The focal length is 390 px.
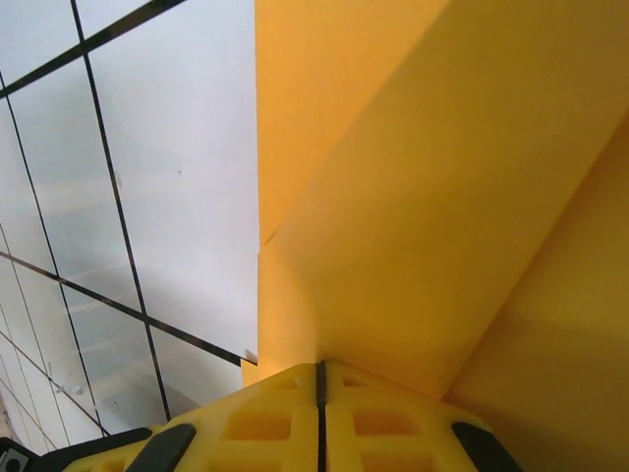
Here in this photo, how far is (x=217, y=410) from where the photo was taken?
68 mm

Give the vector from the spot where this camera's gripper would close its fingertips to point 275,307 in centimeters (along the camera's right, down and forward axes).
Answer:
(-1.2, -1.7, 0.6)

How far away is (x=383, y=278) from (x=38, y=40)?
167mm

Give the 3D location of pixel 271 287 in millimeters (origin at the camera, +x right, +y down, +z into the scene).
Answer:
(-11, 12, 97)

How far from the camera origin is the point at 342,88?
0.07m

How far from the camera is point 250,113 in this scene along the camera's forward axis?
0.288 feet

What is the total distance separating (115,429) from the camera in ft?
0.74

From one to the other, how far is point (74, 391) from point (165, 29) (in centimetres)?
26.2

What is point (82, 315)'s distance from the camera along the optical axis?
0.21 meters

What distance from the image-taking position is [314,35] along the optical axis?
7.0cm

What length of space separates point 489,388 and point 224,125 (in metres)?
0.08

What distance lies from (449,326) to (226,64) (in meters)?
0.07

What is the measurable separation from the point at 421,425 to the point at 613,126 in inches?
1.99

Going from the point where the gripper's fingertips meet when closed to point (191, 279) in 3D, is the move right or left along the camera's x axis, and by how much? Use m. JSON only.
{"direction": "left", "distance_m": 0.041}

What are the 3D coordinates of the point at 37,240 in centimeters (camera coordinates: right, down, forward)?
(-16.1, 0.0, 22.4)

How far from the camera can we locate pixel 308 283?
87mm

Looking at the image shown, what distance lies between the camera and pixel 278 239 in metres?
0.09

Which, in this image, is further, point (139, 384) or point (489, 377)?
point (139, 384)

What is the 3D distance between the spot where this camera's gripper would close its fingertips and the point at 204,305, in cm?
4.9

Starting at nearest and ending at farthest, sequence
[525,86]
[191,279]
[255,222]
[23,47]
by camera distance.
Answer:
[525,86]
[255,222]
[191,279]
[23,47]

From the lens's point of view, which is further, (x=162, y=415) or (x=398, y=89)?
(x=162, y=415)

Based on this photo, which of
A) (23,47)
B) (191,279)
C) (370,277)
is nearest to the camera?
(370,277)

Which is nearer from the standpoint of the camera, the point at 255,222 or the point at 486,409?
the point at 486,409

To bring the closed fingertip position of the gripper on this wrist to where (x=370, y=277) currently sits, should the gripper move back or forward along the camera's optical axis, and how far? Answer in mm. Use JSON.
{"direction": "back", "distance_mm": 18}

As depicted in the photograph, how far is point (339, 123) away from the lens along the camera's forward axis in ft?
0.23

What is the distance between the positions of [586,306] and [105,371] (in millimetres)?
224

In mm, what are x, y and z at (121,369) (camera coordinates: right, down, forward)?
(-95, 64, 190)
